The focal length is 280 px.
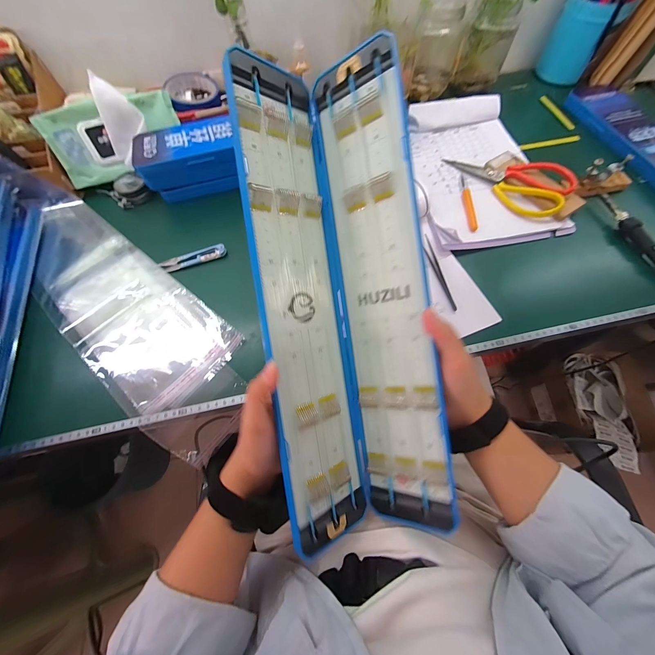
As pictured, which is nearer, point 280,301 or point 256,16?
point 280,301

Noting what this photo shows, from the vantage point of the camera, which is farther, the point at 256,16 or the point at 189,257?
the point at 256,16

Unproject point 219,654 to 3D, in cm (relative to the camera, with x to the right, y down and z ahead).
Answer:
(-9.3, 28.2, 24.2)

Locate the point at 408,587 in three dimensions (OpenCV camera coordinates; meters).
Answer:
(0.071, 0.228, 0.246)

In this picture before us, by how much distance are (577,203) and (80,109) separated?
2.630 feet

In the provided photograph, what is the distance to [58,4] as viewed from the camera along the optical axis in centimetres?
42.9

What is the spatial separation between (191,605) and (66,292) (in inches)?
16.74

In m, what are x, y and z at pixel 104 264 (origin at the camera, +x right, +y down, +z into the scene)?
(-0.340, -0.096, 0.428)

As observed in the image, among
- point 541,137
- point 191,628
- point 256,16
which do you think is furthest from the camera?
point 541,137

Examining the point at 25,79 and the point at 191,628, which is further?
the point at 25,79

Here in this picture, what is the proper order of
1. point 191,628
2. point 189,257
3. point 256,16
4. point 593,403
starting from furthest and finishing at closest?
1. point 593,403
2. point 256,16
3. point 189,257
4. point 191,628

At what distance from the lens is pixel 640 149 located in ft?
1.596

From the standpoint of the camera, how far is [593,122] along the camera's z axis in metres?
0.534

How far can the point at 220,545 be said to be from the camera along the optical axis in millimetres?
248

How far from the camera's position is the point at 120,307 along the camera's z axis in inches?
15.56

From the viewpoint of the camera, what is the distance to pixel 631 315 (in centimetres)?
38.1

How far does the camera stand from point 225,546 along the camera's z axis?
0.247 metres

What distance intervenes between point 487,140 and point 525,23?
0.314 meters

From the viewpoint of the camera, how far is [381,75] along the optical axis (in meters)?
0.250

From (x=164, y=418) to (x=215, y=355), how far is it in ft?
0.301

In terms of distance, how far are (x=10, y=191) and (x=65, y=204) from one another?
65 millimetres

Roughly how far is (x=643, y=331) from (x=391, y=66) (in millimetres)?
1466

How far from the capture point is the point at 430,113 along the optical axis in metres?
0.533
